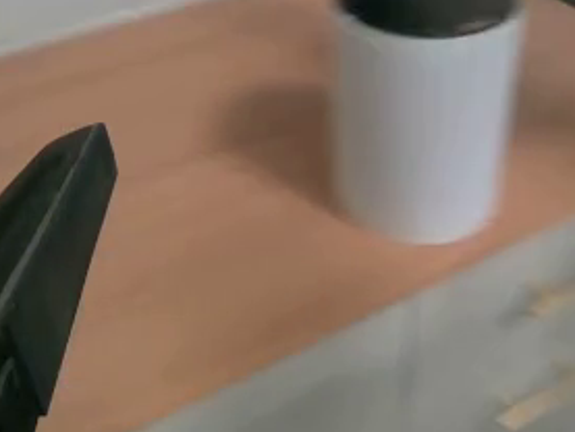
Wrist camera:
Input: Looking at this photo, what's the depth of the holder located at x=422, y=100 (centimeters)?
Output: roughly 48.7 cm
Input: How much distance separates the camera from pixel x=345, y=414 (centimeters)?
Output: roughly 66.8 cm
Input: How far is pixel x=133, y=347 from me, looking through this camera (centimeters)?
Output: roughly 52.2 cm
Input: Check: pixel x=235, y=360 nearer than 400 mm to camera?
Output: no
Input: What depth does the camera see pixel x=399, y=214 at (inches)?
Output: roughly 22.5 in
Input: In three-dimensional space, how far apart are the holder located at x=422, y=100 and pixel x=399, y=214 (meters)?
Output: roughly 0.118 m
